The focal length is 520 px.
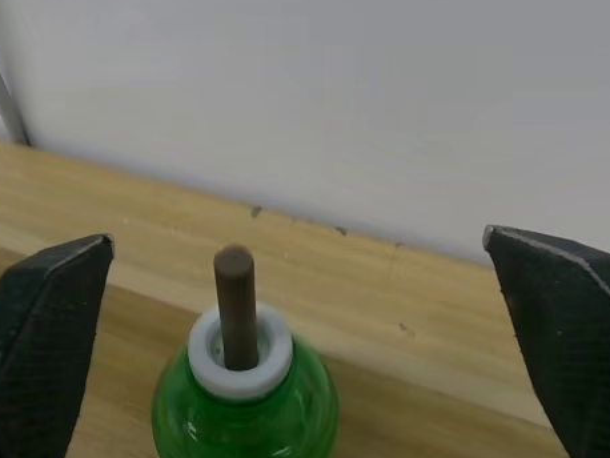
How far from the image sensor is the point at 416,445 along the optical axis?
14.8cm

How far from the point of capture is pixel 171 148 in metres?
0.216

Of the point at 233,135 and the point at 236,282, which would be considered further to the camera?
the point at 233,135

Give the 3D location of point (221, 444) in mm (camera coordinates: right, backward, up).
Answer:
(-17, -106, -43)

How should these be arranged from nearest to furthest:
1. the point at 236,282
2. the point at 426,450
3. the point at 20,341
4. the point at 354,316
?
the point at 20,341
the point at 236,282
the point at 426,450
the point at 354,316

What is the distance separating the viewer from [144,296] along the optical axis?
0.584 feet

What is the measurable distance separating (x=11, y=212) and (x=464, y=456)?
18.5cm

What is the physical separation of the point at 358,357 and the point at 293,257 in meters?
0.045

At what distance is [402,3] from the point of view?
0.147 m

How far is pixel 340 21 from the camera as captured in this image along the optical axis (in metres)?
0.157

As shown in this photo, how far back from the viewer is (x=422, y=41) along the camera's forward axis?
0.502ft

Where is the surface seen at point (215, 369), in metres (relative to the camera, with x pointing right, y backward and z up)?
(-0.018, -0.103, -0.027)

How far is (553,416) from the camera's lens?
0.273 feet

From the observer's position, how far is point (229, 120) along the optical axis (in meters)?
0.196

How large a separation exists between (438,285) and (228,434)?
0.351 feet

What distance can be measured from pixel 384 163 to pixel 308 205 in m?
0.039

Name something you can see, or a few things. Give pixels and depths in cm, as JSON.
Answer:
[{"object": "green wick bottle", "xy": [245, 408], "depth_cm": 10.5}]

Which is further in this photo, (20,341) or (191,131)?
(191,131)
